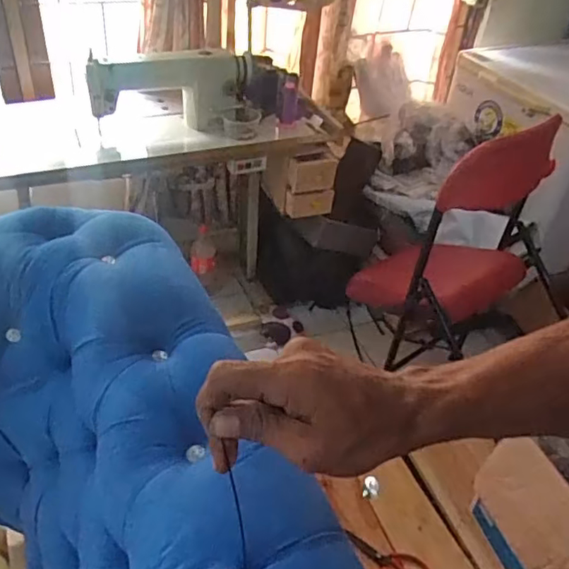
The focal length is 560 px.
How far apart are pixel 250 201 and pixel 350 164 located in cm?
40.1

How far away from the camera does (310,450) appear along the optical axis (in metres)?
0.337

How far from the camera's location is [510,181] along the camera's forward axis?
1.336m

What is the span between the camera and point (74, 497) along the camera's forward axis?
0.695 meters

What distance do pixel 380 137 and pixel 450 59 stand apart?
412 mm

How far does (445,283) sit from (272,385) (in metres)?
1.365

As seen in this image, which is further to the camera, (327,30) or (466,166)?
(327,30)

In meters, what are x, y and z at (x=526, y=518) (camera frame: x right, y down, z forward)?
(0.425, 0.416, 1.103)

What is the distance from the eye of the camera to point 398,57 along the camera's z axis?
2.051 m

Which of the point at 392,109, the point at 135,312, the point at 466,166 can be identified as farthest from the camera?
the point at 392,109

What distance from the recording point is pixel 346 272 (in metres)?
2.014

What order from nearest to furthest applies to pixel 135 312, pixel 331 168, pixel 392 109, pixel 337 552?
pixel 337 552 → pixel 135 312 → pixel 331 168 → pixel 392 109

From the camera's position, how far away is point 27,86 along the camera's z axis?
1640mm

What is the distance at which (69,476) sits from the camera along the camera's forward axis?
0.713 m

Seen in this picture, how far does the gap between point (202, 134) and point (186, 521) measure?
1.242 meters

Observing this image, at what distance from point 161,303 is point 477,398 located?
46.4cm

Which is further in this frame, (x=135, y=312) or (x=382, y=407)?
(x=135, y=312)

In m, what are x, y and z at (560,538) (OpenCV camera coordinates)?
(0.463, 0.430, 1.059)

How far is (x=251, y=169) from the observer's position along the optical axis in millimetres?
1616

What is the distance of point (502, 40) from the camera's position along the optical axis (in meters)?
2.125

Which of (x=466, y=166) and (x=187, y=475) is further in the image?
(x=466, y=166)

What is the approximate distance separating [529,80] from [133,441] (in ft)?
5.593

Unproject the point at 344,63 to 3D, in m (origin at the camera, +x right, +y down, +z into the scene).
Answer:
(0.208, -0.783, 1.974)
